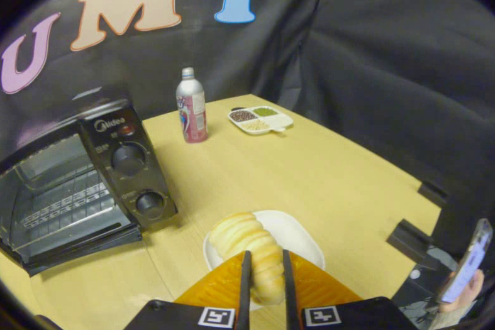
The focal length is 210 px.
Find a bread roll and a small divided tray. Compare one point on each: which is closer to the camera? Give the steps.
Bread roll: at (252, 249), depth ≈ 14.4 cm
Small divided tray: at (260, 119), depth ≈ 54.6 cm
Depths: 14.4 < 54.6
Answer: bread roll
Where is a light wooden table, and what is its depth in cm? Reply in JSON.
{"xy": [301, 171], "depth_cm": 39.3}
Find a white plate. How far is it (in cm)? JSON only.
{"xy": [294, 235], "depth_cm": 27.2}
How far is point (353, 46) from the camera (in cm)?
58.0
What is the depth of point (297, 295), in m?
0.08
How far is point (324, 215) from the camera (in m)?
0.31
